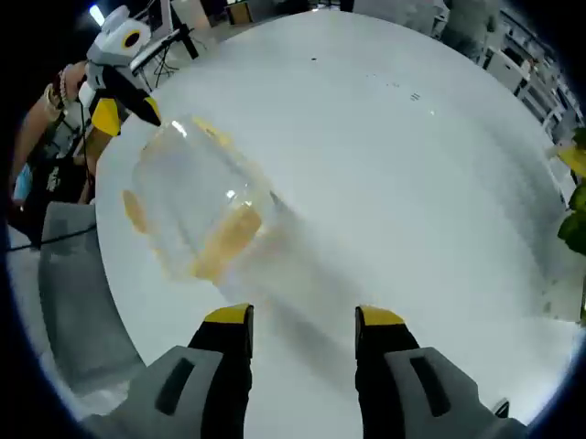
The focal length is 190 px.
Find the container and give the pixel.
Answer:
[197,215]

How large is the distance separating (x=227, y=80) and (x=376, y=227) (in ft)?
1.320

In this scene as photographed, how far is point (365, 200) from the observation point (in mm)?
194

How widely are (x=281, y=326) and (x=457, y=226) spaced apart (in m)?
0.222

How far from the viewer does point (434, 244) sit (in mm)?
169

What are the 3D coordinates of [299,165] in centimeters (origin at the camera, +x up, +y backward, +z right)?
(6.6, -21.6, 0.0)

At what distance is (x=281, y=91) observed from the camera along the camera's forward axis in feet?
0.869

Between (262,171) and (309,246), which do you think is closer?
(309,246)

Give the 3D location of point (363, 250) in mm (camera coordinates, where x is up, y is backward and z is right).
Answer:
(-27, -180, 62)

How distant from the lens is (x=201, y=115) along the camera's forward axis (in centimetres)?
27.8

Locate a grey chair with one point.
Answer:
(73,293)

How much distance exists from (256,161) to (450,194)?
24.3cm

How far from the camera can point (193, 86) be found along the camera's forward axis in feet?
1.092

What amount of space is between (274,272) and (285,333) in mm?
63

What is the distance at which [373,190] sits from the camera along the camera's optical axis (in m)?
0.196

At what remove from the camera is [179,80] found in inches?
14.75

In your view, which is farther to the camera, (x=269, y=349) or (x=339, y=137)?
(x=339, y=137)

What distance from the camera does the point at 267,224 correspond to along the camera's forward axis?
201 mm

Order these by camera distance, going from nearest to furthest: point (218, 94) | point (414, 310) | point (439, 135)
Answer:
1. point (414, 310)
2. point (439, 135)
3. point (218, 94)
